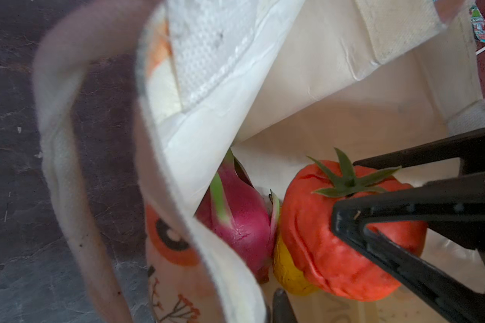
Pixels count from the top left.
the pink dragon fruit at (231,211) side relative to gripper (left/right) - Left.
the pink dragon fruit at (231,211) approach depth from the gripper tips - 12.2cm.
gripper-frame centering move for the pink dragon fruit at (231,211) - Left: 2.3cm, down: 5.3cm.
